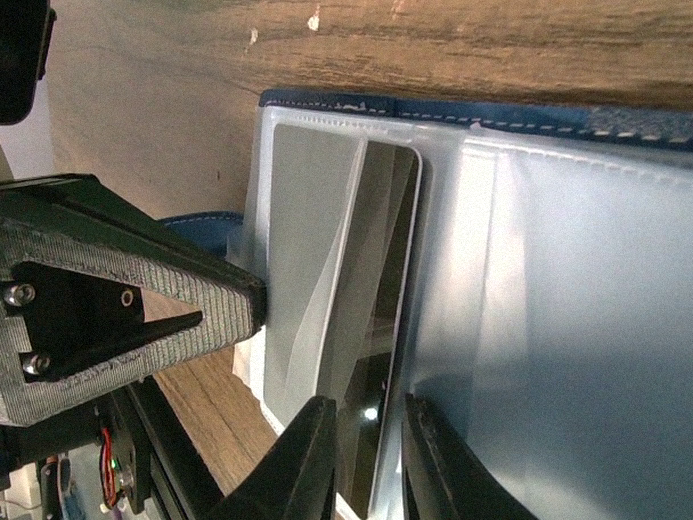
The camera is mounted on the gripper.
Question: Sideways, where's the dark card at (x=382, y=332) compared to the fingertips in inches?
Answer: 0.1 inches right

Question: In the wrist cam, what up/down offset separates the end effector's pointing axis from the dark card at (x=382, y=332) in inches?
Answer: 0.7 inches up

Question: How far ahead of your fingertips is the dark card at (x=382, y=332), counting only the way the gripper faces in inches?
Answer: 0.3 inches

